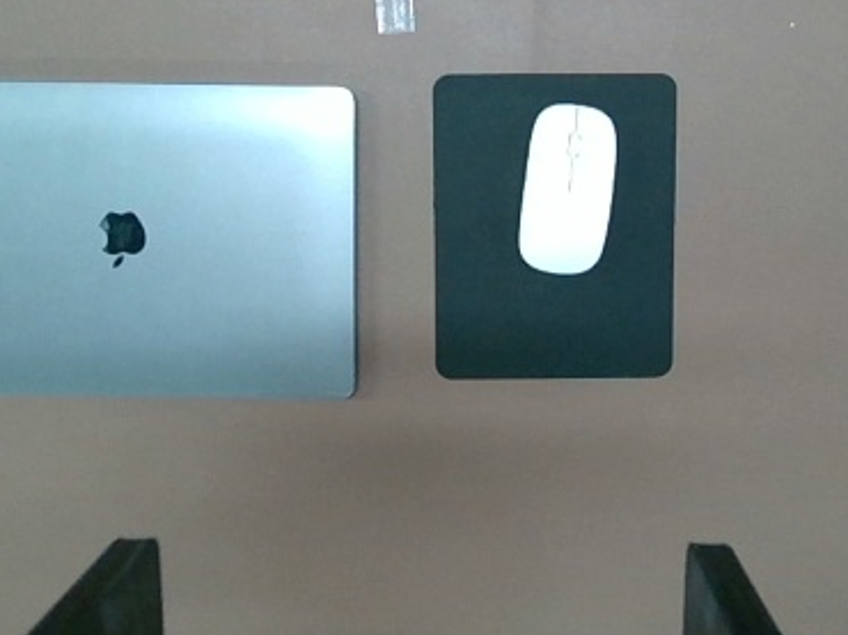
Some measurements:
Q1. Name the smaller of the two real objects: the silver laptop or the white mouse.
A1. The white mouse

Q2. With the silver laptop as the goal, is the required motion of the white mouse to the left or to the right in the image?
A2. Left

Q3. Determine whether the silver laptop is down or up from the white mouse in the image.
A3. Down

